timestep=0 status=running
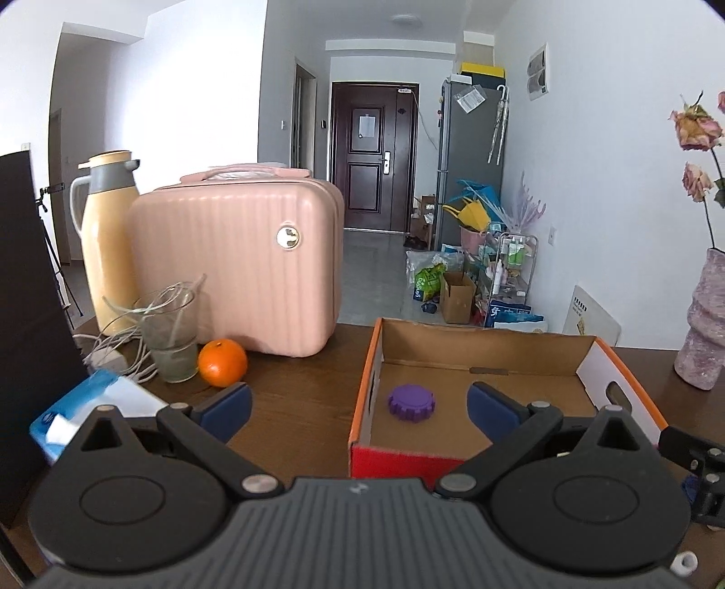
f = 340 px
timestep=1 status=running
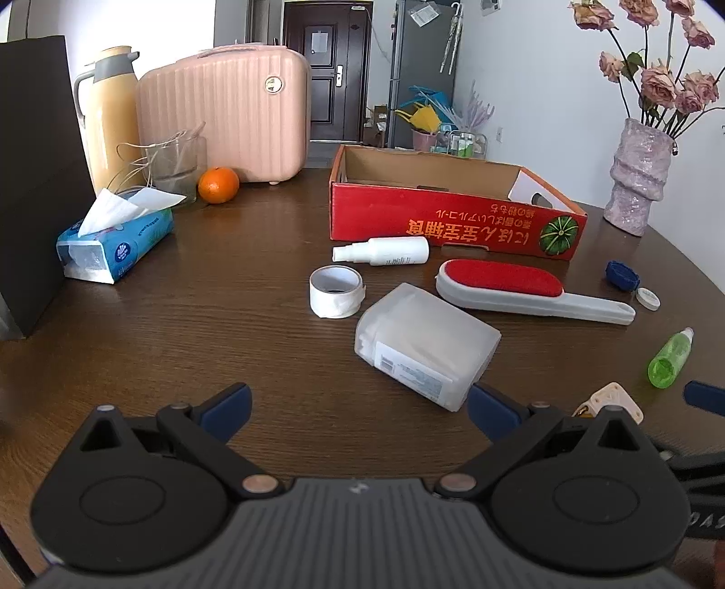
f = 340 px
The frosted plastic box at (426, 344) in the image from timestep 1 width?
0.087 m.
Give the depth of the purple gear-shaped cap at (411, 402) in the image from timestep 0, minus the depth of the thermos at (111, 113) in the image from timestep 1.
-0.056 m.
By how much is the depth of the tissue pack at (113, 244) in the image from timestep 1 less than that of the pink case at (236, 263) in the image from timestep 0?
0.113 m.
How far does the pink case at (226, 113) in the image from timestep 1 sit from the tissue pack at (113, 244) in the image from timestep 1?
0.291 m.
